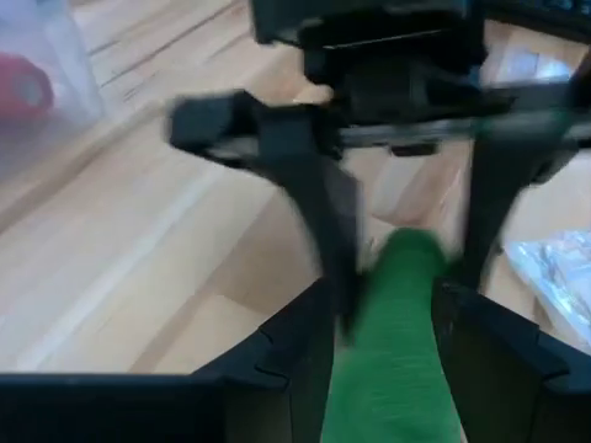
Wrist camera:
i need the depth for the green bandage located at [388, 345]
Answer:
4.8 inches.
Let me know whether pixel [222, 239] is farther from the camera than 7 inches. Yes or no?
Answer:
Yes.
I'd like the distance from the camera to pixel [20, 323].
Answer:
7.2 inches.
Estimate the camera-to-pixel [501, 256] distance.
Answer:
8.5 inches.
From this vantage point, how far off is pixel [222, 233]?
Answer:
8.7 inches.
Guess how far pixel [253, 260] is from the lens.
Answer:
8.3 inches.
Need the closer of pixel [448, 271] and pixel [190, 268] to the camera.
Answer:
Pixel [448, 271].
